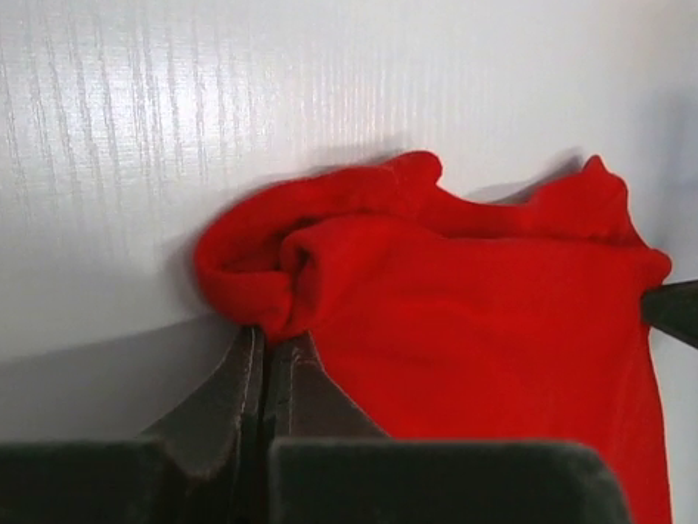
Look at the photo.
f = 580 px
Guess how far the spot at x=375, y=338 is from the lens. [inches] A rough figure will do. Roughly 6 inches
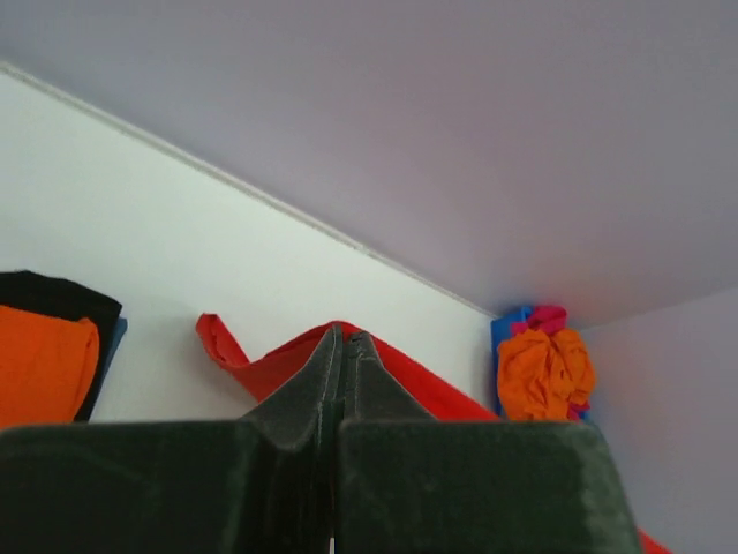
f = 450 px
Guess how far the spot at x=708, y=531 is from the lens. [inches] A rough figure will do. Roughly 29 inches
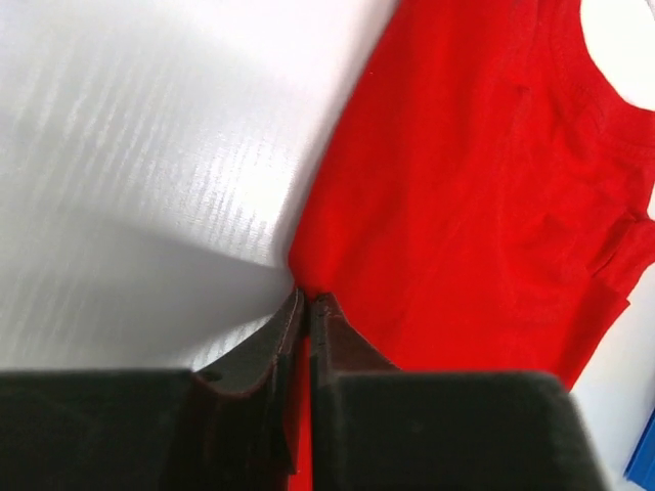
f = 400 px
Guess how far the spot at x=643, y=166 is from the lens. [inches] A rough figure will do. Roughly 11 inches
